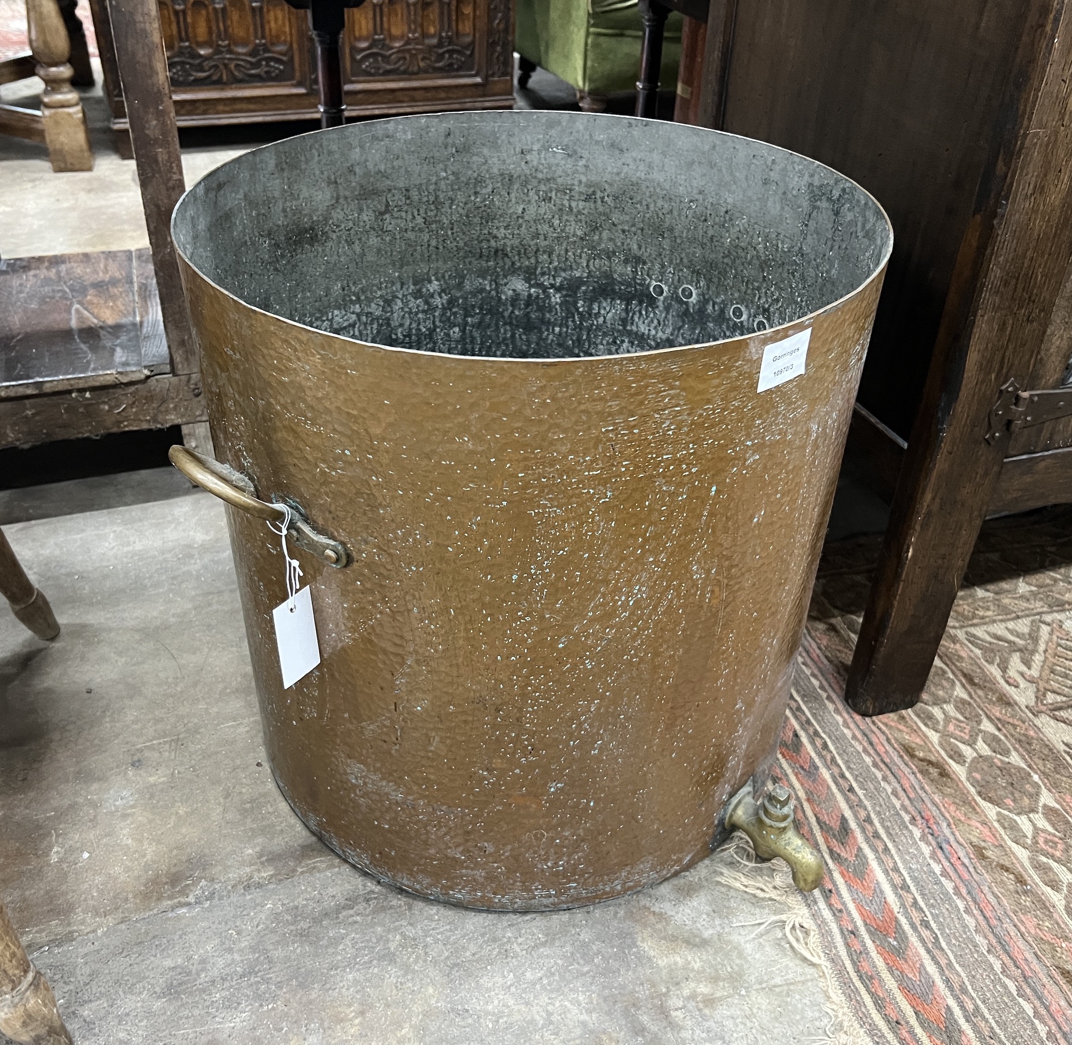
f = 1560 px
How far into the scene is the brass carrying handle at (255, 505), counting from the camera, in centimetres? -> That's 106.3 centimetres.
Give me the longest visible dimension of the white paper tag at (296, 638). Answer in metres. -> Around 0.068 metres, longest side.
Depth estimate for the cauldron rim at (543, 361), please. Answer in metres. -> Its depth is about 0.968 metres.
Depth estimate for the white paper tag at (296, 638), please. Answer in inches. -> Maybe 44.6 inches.
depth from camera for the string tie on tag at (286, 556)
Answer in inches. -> Approximately 43.7 inches.
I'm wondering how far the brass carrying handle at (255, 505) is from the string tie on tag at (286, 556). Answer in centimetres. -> approx 6.1 centimetres
